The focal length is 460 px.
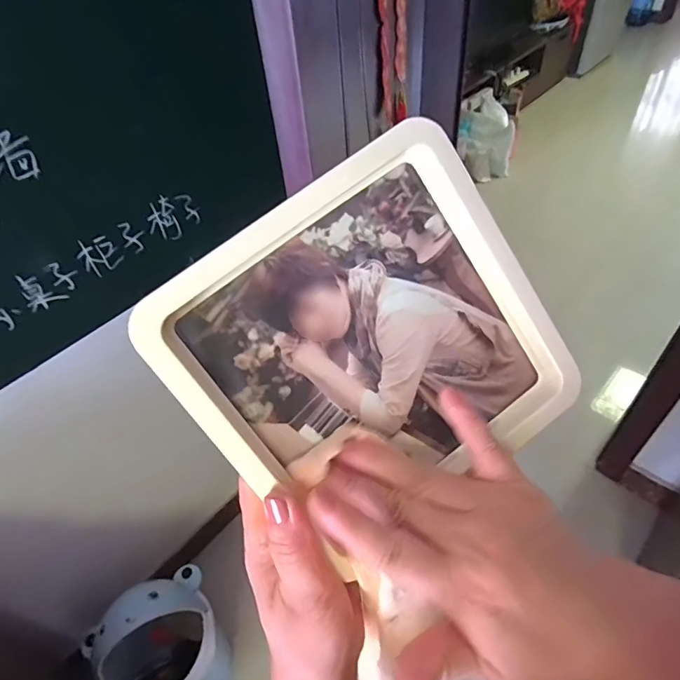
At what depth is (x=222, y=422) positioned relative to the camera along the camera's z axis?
0.705ft

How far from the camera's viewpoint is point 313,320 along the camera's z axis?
0.237m

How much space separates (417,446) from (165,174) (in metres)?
0.776

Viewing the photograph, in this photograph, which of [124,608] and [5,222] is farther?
[124,608]

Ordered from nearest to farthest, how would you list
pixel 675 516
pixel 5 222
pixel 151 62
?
pixel 5 222 → pixel 151 62 → pixel 675 516

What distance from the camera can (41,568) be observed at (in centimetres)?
102.7

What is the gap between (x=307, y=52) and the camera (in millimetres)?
457

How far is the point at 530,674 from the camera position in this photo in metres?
0.198

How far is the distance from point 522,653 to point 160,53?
0.911 m

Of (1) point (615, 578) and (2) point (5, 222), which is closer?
(1) point (615, 578)

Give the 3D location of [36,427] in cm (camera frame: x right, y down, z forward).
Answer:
(-69.1, 19.9, 105.0)

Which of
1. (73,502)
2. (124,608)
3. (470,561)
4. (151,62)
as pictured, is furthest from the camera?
(73,502)

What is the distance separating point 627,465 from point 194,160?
1479 mm

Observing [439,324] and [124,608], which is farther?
[124,608]

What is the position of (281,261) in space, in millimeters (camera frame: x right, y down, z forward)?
(-29, -39, 231)

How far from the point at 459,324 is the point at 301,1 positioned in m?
0.368

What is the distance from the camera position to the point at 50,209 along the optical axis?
2.354 ft

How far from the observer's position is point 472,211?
23.4 cm

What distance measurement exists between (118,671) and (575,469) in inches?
56.10

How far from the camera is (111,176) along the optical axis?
2.565 ft

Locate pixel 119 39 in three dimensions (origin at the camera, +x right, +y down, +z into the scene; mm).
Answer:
(-345, -470, 721)

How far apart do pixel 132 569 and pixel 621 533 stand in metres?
1.493

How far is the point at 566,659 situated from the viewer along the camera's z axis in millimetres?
200
